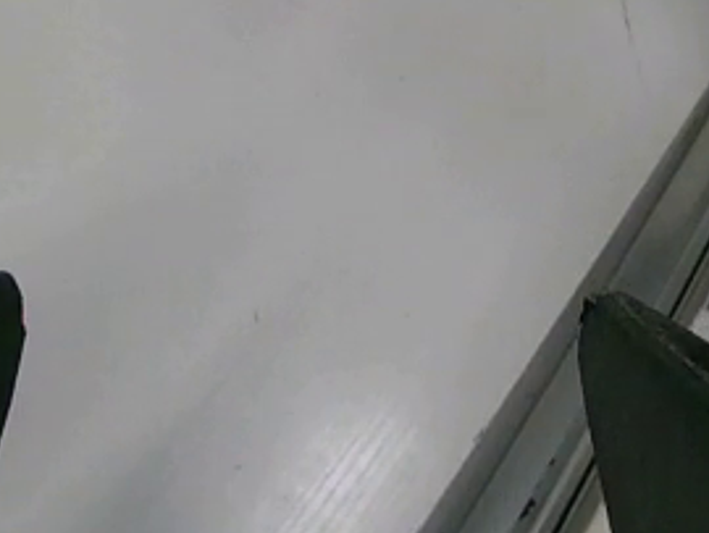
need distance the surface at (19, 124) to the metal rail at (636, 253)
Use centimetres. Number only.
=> 32.6
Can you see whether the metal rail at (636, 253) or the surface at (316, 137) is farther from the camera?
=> metal rail at (636, 253)
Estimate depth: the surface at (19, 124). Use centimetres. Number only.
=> 37.9
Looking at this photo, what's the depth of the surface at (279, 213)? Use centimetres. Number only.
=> 43.1
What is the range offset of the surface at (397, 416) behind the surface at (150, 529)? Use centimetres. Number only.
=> 6.9
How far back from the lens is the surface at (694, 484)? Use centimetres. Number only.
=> 10.6
